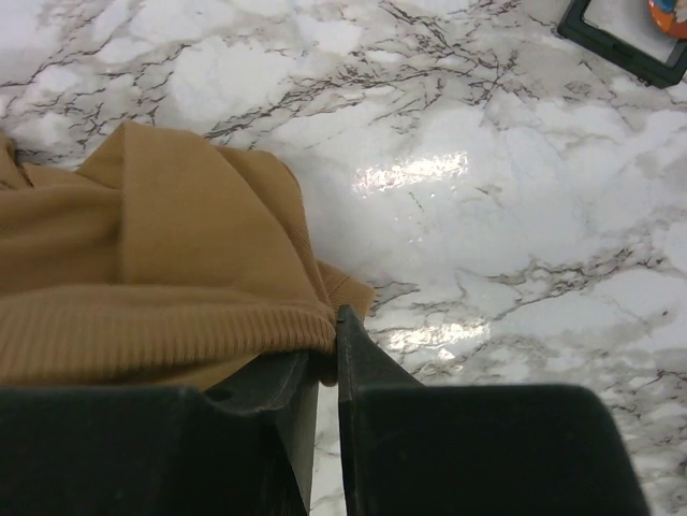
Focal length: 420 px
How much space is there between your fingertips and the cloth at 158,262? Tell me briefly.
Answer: Straight-line range from the fingertips to the cloth at 158,262: 7.3 centimeters.
